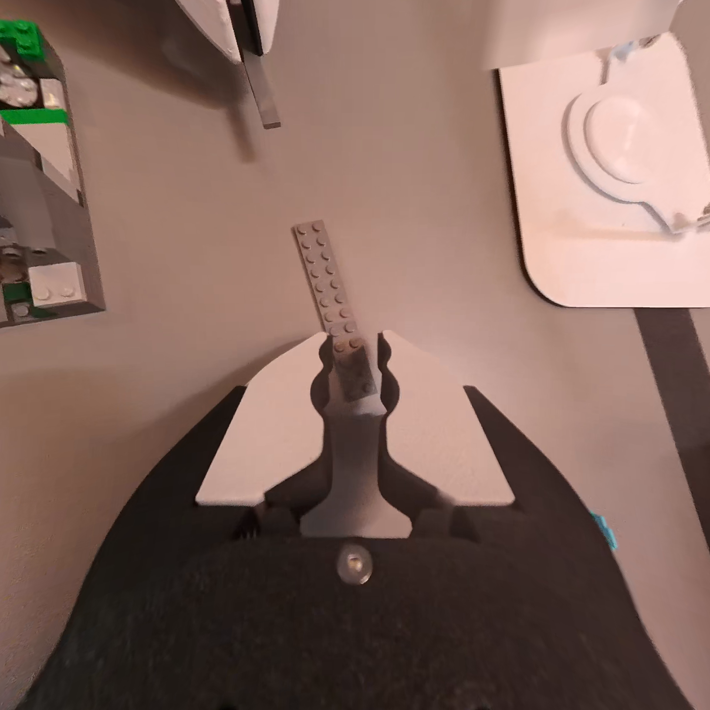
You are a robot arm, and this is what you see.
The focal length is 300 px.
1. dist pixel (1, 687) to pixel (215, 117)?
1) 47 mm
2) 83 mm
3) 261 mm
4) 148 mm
3
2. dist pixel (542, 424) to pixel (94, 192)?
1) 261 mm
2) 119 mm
1
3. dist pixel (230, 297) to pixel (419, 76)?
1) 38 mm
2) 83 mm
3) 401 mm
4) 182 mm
4
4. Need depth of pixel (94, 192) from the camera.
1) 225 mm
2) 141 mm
2
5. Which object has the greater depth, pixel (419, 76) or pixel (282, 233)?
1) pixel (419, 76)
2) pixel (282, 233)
1
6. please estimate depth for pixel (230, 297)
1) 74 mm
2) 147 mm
2
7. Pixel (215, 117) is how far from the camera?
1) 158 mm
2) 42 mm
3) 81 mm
1
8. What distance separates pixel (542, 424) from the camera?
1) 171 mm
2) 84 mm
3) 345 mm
1
